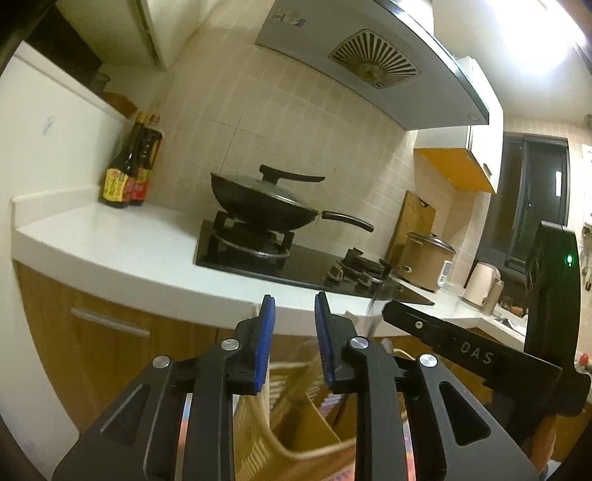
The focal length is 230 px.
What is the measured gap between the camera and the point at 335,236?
1.033 meters

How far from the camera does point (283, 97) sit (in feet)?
2.557

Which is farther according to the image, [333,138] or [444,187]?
[444,187]

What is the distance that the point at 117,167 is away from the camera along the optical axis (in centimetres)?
43.9

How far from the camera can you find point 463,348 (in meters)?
0.079

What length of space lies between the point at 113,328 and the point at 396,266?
1.154 metres

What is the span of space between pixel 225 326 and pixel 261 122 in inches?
30.01

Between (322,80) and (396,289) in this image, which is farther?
(322,80)

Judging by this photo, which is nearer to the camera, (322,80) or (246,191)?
(246,191)

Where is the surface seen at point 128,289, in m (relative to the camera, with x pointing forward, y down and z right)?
(0.235, 0.058, -0.219)

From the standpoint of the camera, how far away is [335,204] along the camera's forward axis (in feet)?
3.249

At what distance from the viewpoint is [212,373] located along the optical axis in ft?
0.202

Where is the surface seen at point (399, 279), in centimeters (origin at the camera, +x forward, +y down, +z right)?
(98.7, 16.3, 48.8)

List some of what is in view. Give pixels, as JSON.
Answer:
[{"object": "rack", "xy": [296, 426]}]

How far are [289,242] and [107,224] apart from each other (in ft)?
1.591

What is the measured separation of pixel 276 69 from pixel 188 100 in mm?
380

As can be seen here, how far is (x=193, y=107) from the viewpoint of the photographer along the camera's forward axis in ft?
2.200

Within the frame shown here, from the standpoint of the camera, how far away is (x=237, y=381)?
0.063 metres
